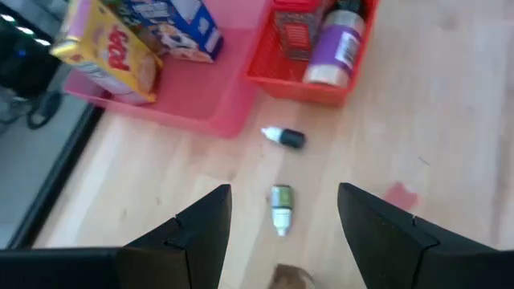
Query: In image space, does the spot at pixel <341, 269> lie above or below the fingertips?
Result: below
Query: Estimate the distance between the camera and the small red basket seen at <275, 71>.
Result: 12.5 inches
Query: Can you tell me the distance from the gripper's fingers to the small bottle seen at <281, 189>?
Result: 6.0 inches
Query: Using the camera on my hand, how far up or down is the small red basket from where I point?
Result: up 1.3 inches
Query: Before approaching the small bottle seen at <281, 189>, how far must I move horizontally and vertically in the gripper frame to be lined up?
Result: right 0.5 inches; down 2.9 inches
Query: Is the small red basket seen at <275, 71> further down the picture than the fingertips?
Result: no
